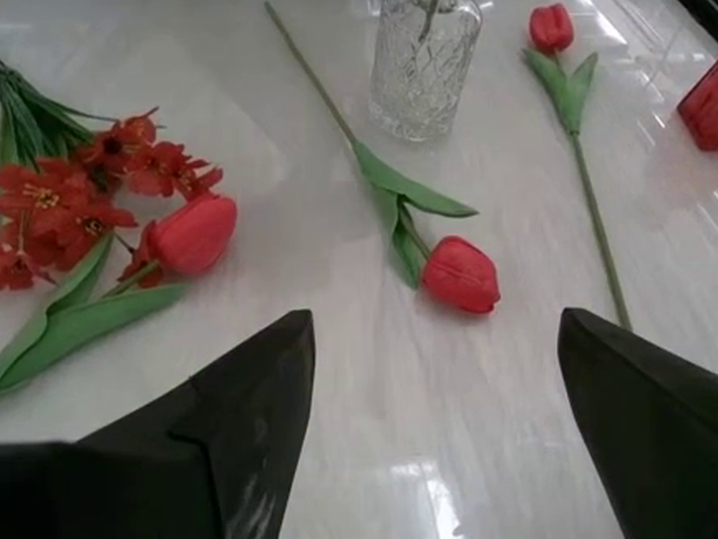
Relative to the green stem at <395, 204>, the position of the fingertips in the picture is lower.
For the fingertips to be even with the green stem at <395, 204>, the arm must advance 210 millimeters.
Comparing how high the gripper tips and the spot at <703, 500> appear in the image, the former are higher.
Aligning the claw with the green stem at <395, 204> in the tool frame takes 7 millimeters left and 35 millimeters down.
